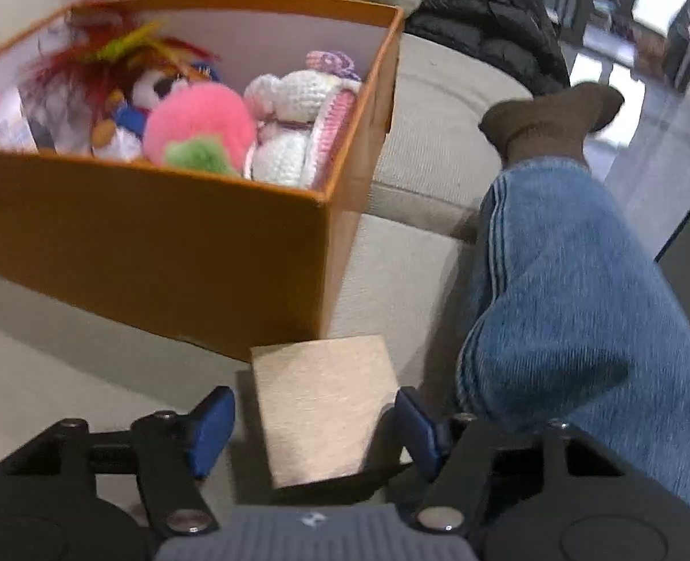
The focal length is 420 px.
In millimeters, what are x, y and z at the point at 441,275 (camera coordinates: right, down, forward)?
(62, -4, 274)

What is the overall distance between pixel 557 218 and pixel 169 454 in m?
0.196

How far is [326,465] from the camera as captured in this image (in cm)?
13.6

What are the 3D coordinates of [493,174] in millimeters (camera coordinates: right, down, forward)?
(132, -94, 357)

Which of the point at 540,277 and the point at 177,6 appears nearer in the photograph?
the point at 540,277

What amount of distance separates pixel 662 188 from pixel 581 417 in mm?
1506

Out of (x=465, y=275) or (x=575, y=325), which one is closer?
(x=575, y=325)

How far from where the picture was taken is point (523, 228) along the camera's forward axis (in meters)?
0.196

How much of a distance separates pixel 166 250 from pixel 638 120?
2.045m

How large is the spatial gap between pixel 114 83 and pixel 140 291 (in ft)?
0.594

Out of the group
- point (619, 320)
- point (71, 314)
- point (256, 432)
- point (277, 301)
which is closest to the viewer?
point (619, 320)

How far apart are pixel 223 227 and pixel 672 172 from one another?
174.2cm

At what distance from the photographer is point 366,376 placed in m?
0.160

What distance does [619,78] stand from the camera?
181.5 centimetres

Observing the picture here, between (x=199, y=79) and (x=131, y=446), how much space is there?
0.270 meters

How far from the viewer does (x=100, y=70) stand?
0.248 meters

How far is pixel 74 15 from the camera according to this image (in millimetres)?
267

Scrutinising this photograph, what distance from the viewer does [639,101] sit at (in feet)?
5.435

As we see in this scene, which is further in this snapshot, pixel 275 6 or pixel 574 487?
pixel 275 6

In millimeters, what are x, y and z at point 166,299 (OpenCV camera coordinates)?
(-79, 8, 179)

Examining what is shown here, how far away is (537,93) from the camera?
49.1cm

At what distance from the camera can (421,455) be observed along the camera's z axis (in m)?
0.101

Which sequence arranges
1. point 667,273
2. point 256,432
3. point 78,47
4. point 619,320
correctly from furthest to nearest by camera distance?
point 667,273 > point 78,47 > point 256,432 > point 619,320
